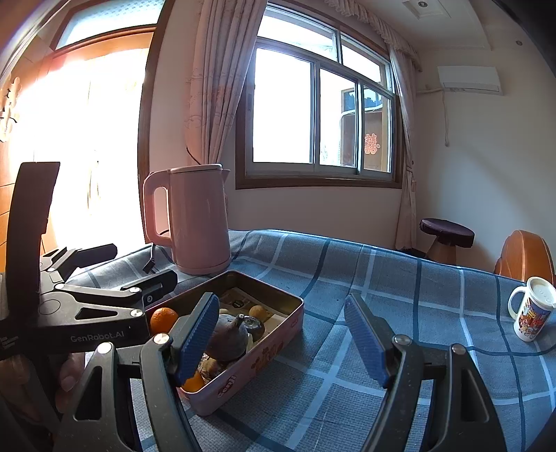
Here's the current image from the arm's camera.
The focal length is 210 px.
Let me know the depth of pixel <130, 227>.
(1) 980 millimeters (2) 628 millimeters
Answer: 1
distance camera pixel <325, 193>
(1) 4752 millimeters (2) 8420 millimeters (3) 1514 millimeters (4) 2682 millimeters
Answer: 3
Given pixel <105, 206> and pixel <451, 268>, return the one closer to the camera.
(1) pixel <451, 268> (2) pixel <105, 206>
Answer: 1
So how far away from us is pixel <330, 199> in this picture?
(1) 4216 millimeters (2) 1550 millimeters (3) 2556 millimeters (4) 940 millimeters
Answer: 2
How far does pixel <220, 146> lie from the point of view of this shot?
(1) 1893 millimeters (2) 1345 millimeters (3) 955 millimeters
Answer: 3
